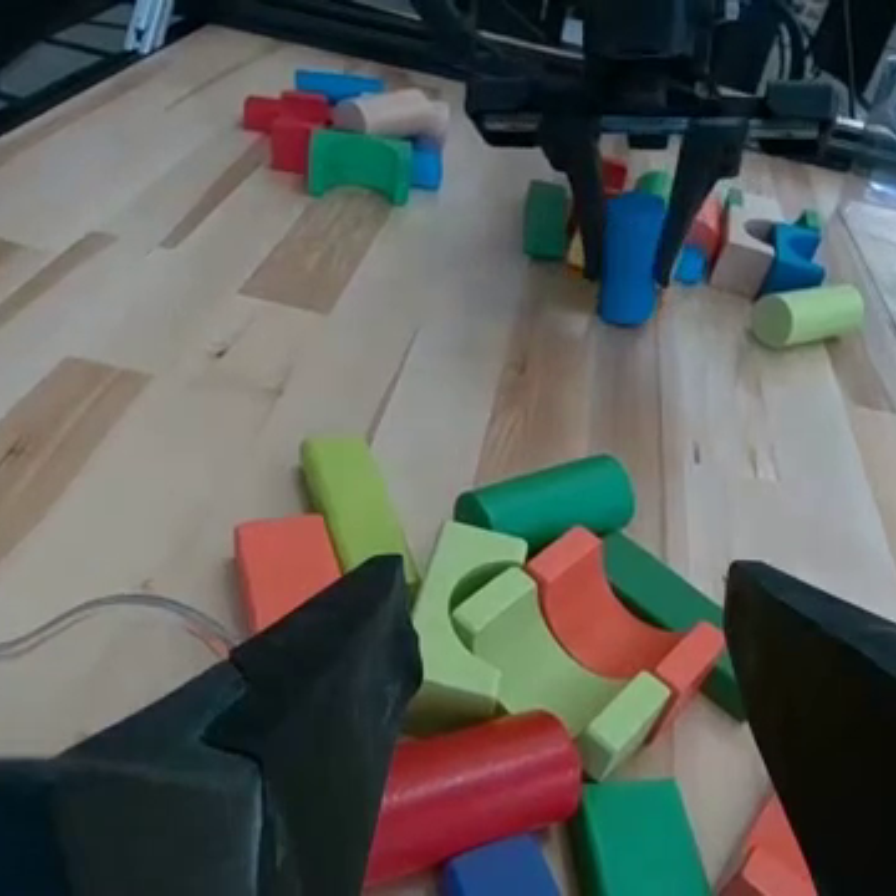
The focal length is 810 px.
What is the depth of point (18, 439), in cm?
29.3
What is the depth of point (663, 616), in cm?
26.8
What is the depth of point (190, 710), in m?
0.065
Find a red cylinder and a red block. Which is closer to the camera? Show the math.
Red cylinder: at (486, 782), depth ≈ 20.0 cm
Red block: at (292, 133), depth ≈ 48.7 cm
Compare the depths: 20.0 < 48.7
Closer to the camera: red cylinder
